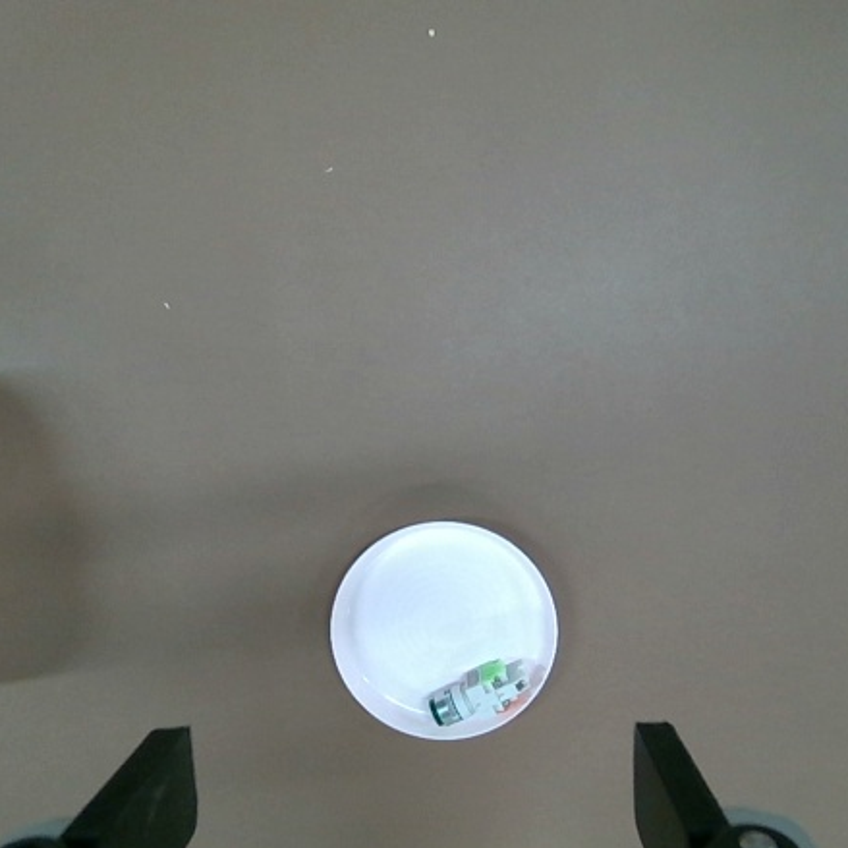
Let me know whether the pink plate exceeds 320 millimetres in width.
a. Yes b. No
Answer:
b
